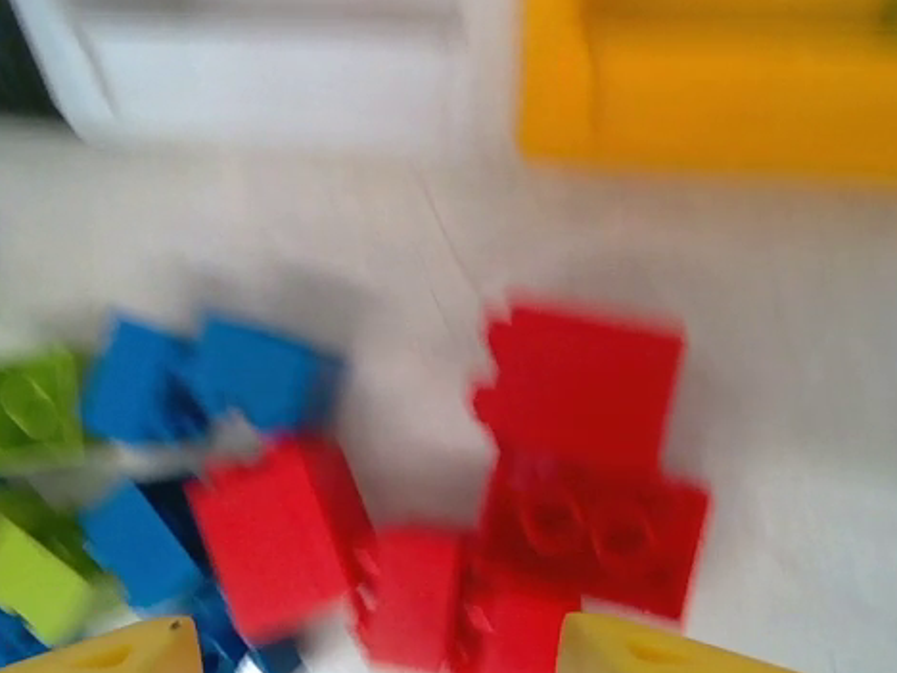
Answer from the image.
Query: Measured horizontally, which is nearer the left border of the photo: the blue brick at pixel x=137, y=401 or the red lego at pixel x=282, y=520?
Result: The blue brick.
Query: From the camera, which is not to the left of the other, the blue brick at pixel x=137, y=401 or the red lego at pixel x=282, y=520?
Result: The red lego.
